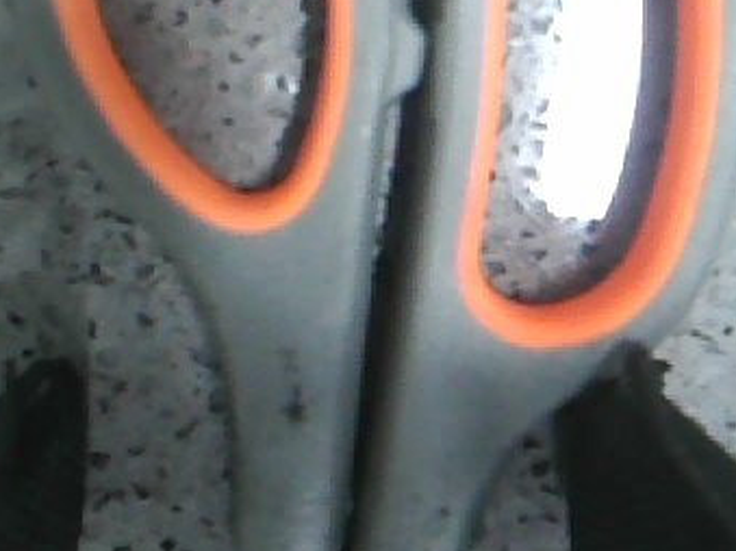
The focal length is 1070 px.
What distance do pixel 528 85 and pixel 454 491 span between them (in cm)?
4.7

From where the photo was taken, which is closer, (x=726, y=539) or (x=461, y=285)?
(x=726, y=539)

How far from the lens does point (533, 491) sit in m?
0.136

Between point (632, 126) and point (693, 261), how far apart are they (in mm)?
17

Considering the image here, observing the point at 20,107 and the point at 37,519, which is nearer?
the point at 37,519

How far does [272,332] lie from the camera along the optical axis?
12.0 cm

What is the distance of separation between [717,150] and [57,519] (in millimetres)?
78

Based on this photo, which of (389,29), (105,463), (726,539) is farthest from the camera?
(105,463)

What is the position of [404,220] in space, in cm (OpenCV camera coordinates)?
(0.4, -0.6, 11.9)

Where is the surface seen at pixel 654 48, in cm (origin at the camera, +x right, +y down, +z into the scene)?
(3.3, -2.6, 12.3)

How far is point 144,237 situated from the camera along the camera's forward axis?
0.126 meters

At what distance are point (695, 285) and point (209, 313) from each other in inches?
2.14

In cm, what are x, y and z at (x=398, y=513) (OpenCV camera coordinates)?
(0.3, 2.6, 12.5)

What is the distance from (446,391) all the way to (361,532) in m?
0.019

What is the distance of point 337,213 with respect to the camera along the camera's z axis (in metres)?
0.116

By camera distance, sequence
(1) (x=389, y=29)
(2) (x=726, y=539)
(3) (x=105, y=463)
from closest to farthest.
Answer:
1. (2) (x=726, y=539)
2. (1) (x=389, y=29)
3. (3) (x=105, y=463)

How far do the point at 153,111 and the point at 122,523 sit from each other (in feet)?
0.165

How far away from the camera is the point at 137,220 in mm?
119

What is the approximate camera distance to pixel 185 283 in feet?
0.400

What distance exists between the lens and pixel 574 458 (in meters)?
0.123

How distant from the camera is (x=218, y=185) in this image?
4.64 inches

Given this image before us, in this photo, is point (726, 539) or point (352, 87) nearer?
point (726, 539)

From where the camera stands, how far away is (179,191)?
116 millimetres
